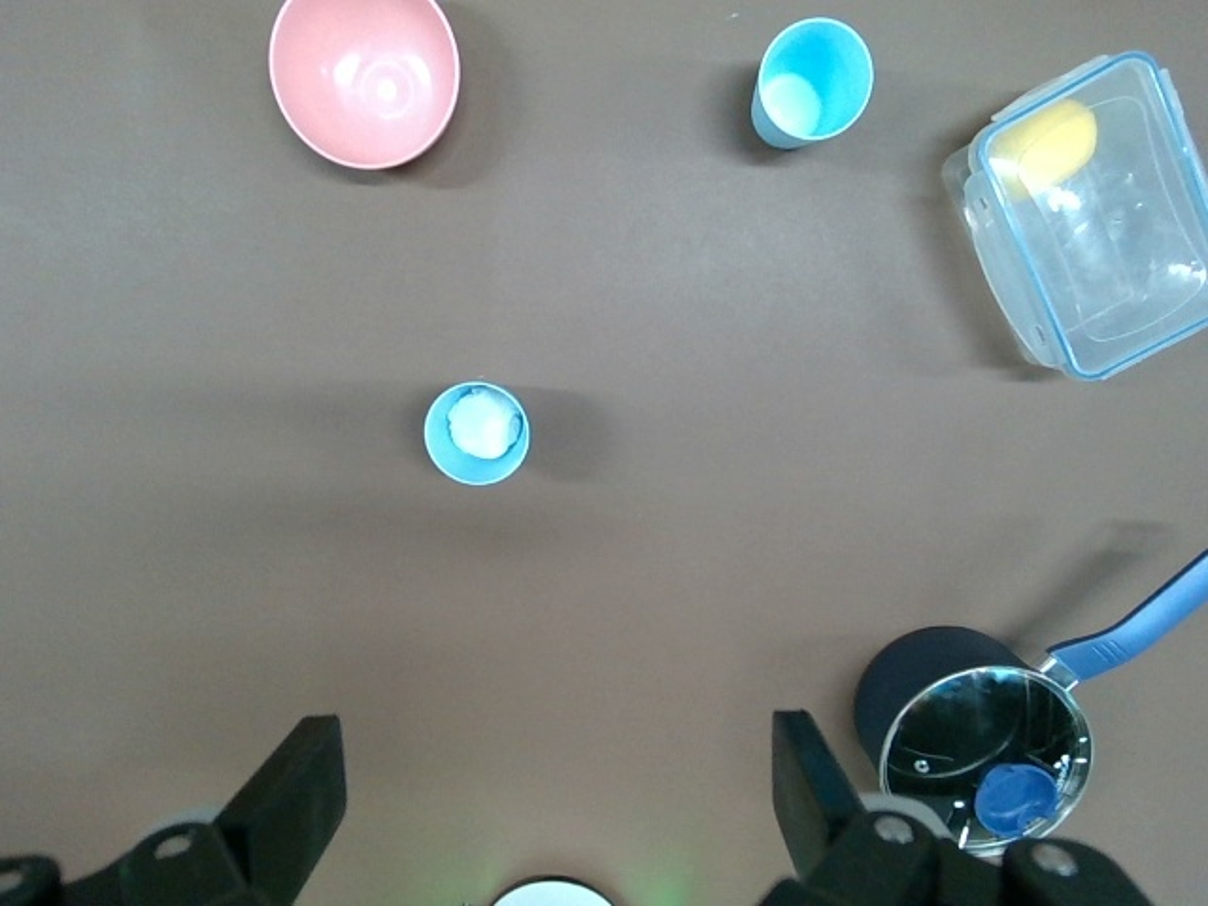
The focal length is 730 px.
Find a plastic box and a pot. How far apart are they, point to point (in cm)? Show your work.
Plastic box: at (1093, 210), depth ≈ 52.6 cm
Pot: at (965, 737), depth ≈ 59.3 cm
Gap in the image plane ≈ 41.3 cm
Depth gap = 59.3 - 52.6 = 6.7 cm
Total distance = √(gap in the image plane² + depth gap²) = √(41.3² + 6.7²) = 41.8 cm
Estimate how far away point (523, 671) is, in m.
0.662
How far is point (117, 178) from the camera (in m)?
0.573
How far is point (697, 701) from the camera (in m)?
0.669
